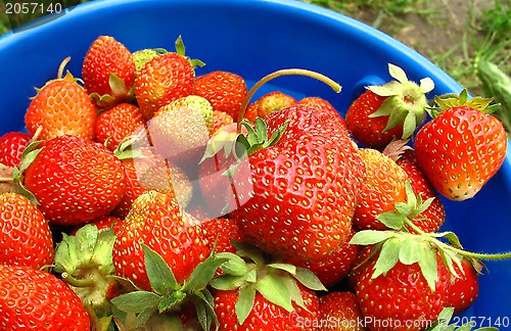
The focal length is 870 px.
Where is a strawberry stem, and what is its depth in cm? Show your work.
Location: (280, 74)
Edges: (241, 105), (321, 74)
Size in the image = √((321 − 241)² + (105 − 74)²) = 86 px
Real size ≈ 2.5 cm
Depth = focal length × real size ÷ size in the image = 870 × 2.5 ÷ 86 = 25.3 cm
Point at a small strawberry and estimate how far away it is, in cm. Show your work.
Location: (461, 146)
Edges: (450, 198), (466, 91)
Size in the image = √((466 − 450)² + (198 − 91)²) = 108 px
Real size ≈ 3.2 cm
Depth = focal length × real size ÷ size in the image = 870 × 3.2 ÷ 108 = 25.8 cm
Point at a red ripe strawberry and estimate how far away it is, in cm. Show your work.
Location: (302, 185)
Edges: (287, 254), (314, 109)
Size in the image = √((314 − 287)² + (254 − 109)²) = 147 px
Real size ≈ 3.9 cm
Depth = focal length × real size ÷ size in the image = 870 × 3.9 ÷ 147 = 23.1 cm
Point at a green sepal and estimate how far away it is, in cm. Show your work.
Location: (244, 302)
Edges: (239, 324), (250, 284)
Size in the image = √((250 − 239)² + (324 − 284)²) = 41 px
Real size ≈ 1.1 cm
Depth = focal length × real size ÷ size in the image = 870 × 1.1 ÷ 41 = 23.3 cm
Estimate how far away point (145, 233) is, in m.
0.228
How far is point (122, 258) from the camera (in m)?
0.230
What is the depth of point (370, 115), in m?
0.282
